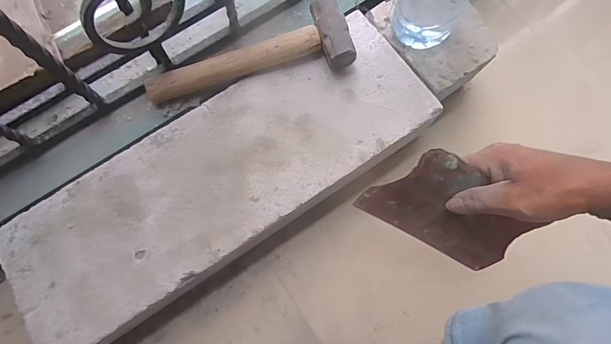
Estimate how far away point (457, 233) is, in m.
0.372
